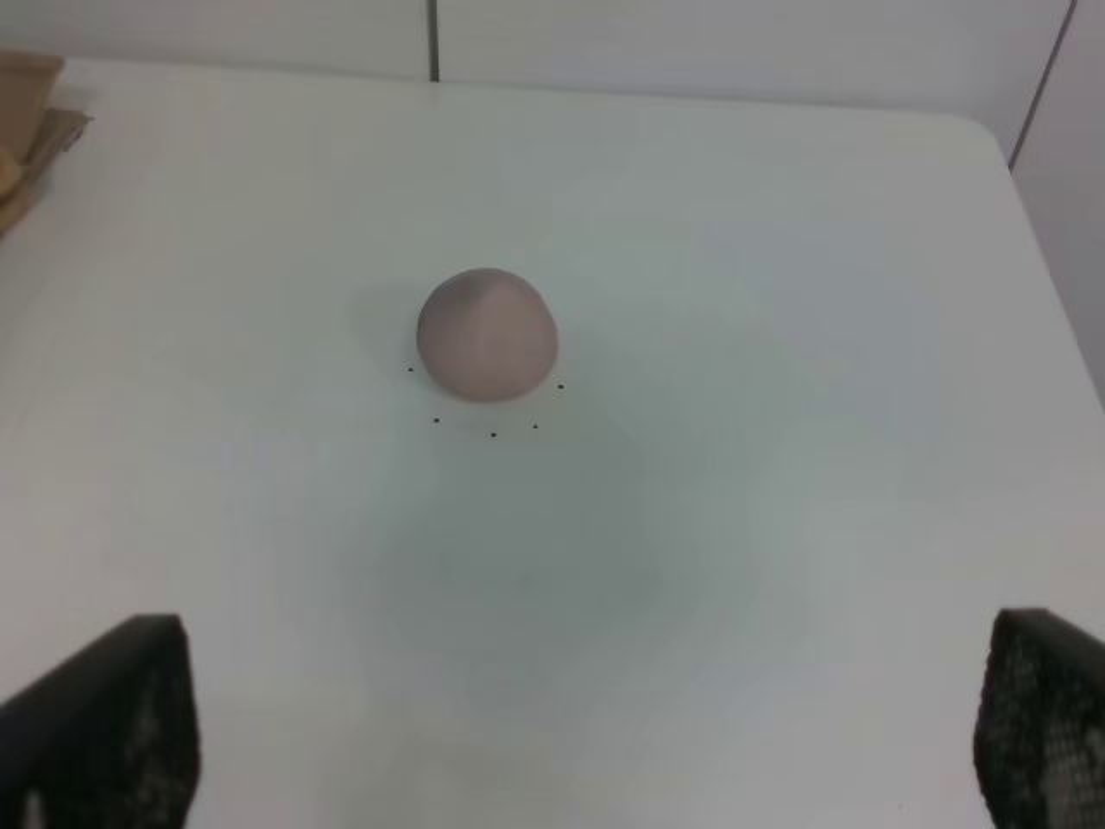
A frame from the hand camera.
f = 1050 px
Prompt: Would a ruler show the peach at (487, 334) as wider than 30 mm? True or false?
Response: true

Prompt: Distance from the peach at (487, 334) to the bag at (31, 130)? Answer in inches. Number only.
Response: 12.3

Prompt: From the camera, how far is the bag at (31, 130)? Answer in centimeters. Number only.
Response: 59.7

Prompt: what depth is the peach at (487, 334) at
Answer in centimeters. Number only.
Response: 48.1

